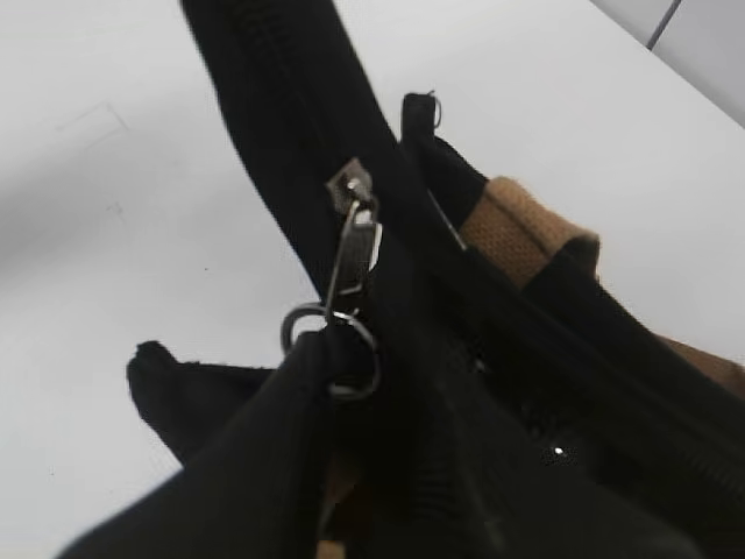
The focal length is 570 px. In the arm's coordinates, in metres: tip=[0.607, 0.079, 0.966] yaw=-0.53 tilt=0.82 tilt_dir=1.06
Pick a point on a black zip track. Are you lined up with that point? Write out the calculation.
Black zip track: pixel (281, 106)
Spot straight below the gripper: (369, 378)
Error right in the image ≈ -0.013 m
Error up in the image ≈ 0.034 m
Image right, in the arm's axes = (cos(yaw), sin(yaw)) = (cos(-0.53), sin(-0.53)) = (0.863, -0.506)
Image up, in the arm's axes = (-sin(yaw), cos(yaw)) = (0.506, 0.863)
Move = error right × image right + error up × image up = -0.013 × (0.863, -0.506) + 0.034 × (0.506, 0.863) = (0.006, 0.036) m
Target = tip + move = (0.607, 0.079) + (0.006, 0.036) = (0.613, 0.115) m
Length of the move = √(0.006² + 0.036²) = 0.036 m
Lined up (within 0.02 m)? 0.036 ≥ 0.02, so no
